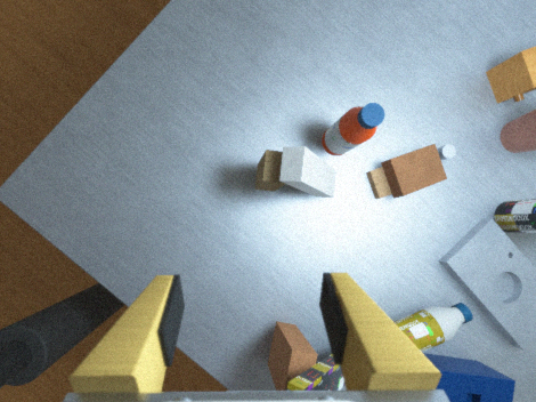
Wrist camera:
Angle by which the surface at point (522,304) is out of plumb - 89°
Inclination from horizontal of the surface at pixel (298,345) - 89°
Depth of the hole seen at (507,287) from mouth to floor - 1.5 cm
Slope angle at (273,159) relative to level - 0°
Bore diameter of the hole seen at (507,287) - 5.2 cm
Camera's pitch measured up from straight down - 9°
